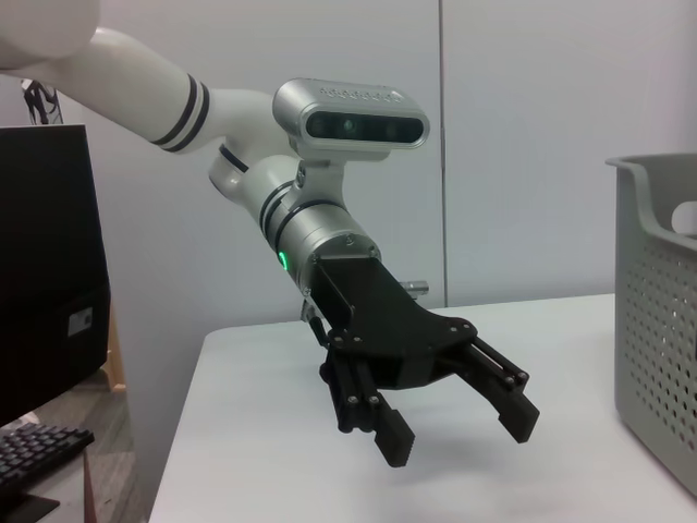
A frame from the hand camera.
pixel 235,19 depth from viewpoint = 67.5 cm.
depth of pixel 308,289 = 42.3 cm.
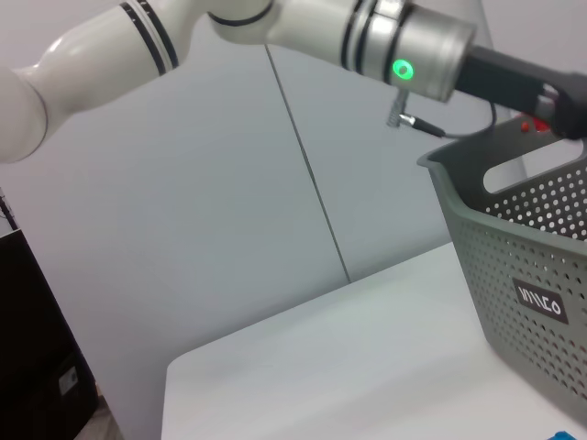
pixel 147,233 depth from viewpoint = 74.2 cm.
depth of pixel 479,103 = 79.3 cm.
